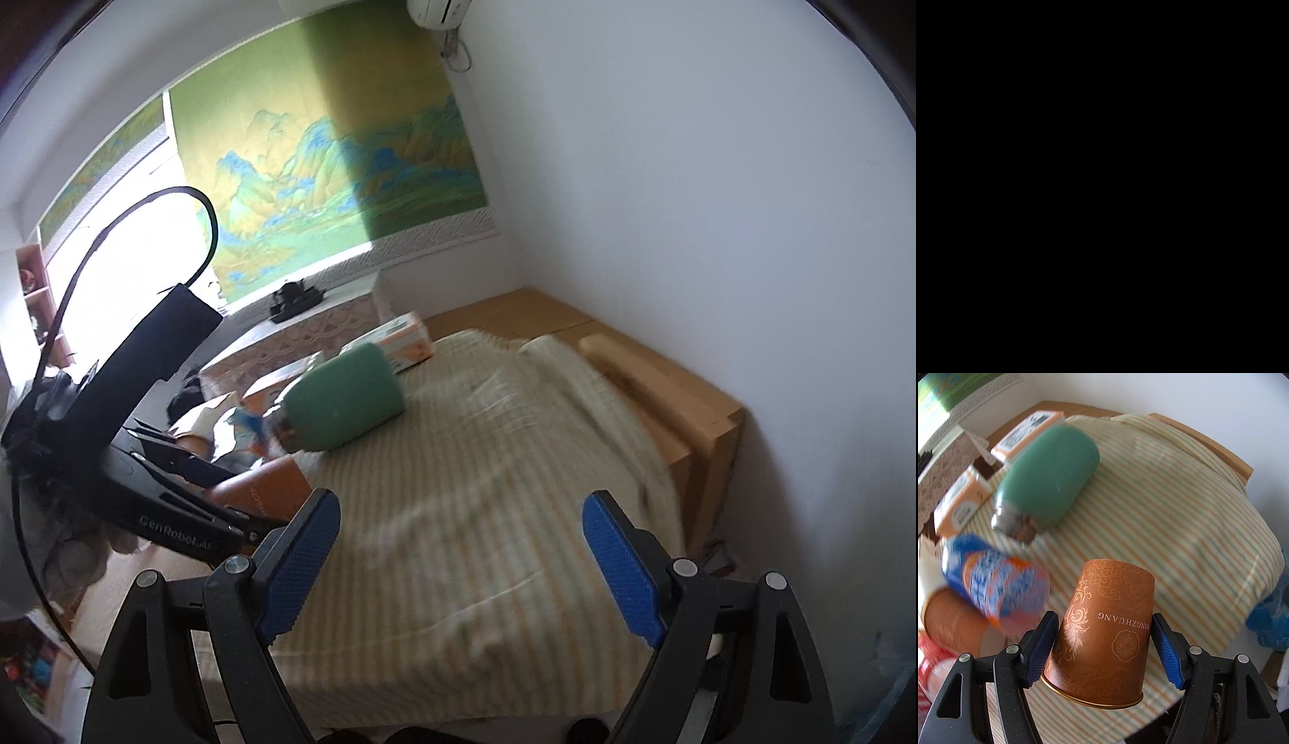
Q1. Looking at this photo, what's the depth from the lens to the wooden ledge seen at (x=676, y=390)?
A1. 283 millimetres

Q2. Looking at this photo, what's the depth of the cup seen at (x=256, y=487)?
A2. 187 millimetres

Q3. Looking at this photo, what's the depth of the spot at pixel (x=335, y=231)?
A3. 1519 millimetres

